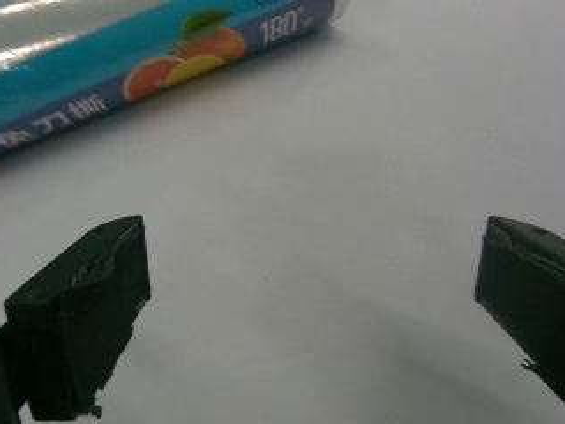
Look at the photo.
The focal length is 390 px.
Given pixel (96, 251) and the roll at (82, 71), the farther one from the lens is the roll at (82, 71).
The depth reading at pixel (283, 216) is 153 mm.
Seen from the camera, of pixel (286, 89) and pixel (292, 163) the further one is pixel (286, 89).
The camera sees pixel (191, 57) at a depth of 188 mm.
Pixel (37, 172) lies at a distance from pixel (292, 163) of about 118 mm.
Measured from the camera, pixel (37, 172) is 176 mm away.
